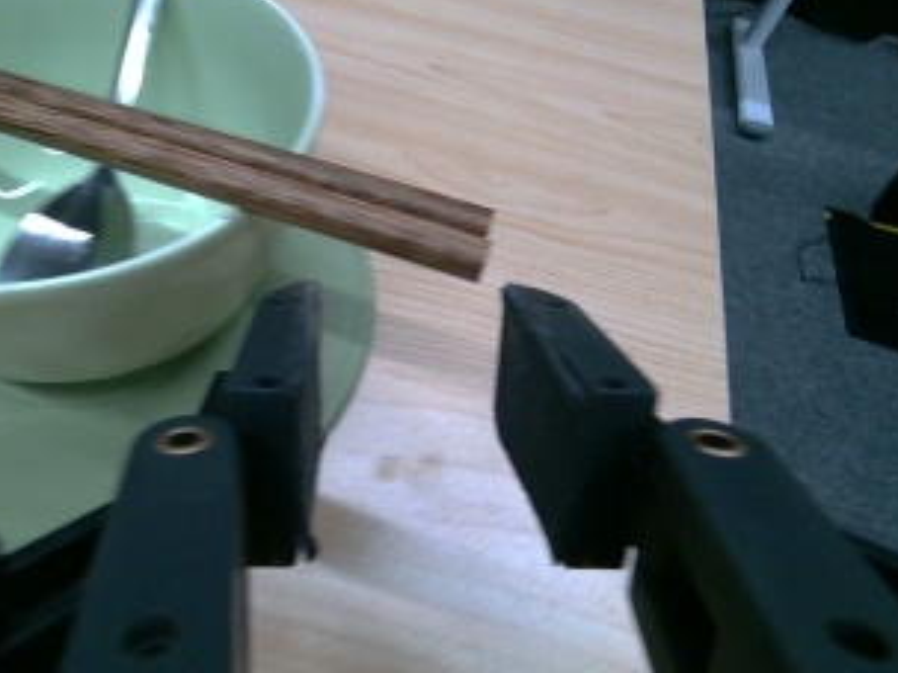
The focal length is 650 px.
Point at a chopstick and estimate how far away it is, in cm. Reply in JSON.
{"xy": [398, 220], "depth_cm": 9.5}
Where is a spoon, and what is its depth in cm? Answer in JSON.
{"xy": [72, 235], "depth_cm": 15.7}
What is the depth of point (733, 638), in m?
0.05
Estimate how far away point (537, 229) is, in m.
0.22
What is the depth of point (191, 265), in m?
0.12
